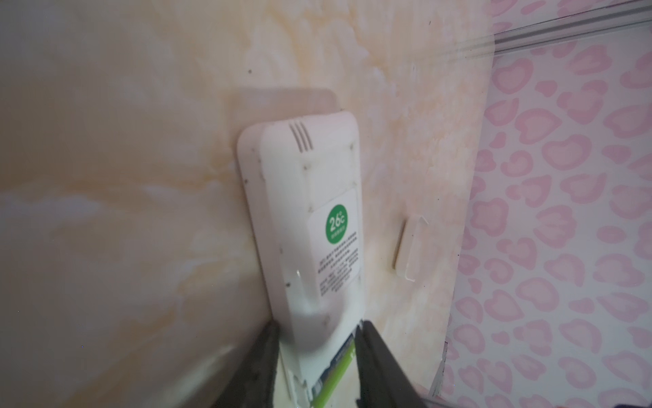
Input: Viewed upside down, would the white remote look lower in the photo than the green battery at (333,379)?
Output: yes
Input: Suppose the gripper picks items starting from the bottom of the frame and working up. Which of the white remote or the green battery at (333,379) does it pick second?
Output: the white remote
